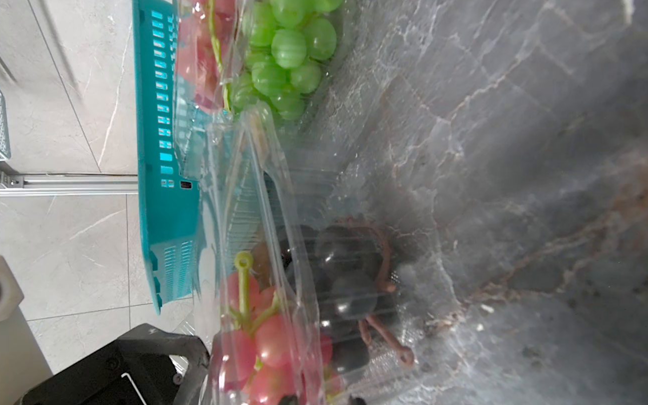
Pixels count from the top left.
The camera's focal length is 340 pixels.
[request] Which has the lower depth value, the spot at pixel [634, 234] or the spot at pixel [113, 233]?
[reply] The spot at pixel [634, 234].
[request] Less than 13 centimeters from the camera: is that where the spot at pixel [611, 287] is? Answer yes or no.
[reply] Yes.
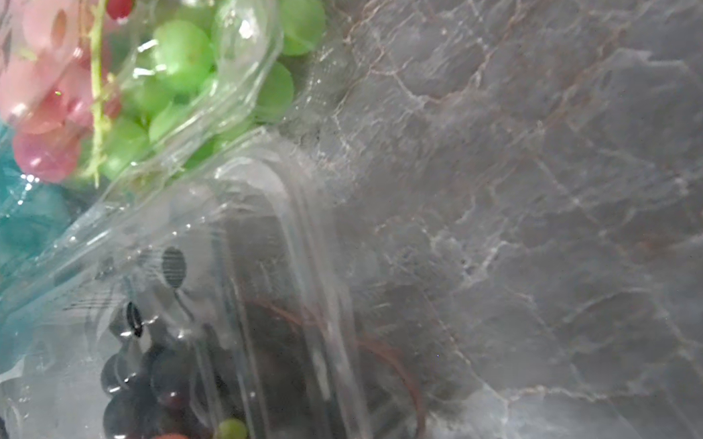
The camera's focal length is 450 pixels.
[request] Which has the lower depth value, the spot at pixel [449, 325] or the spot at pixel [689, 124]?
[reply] The spot at pixel [689, 124].
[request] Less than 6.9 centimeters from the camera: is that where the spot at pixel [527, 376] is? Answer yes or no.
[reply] No.
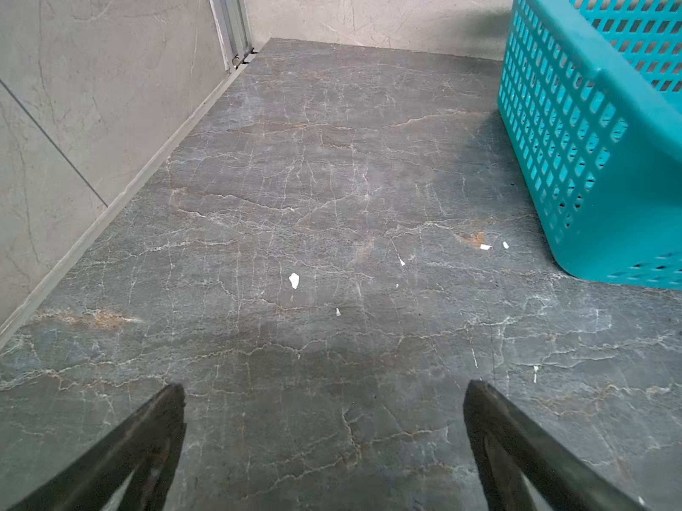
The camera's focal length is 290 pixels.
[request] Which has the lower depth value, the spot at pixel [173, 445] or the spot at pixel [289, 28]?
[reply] The spot at pixel [173, 445].
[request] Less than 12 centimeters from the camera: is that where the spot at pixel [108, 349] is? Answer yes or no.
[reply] No.
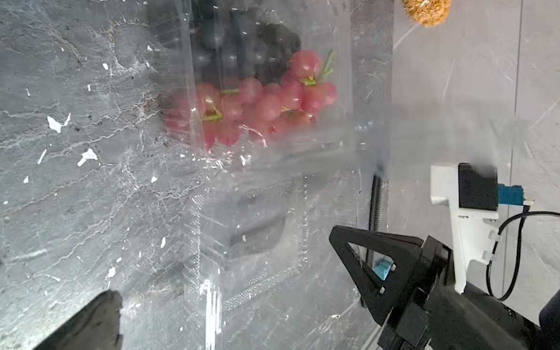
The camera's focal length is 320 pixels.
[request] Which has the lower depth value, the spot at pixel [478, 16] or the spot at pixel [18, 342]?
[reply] The spot at pixel [18, 342].
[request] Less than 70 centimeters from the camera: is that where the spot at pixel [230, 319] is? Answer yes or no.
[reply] Yes.
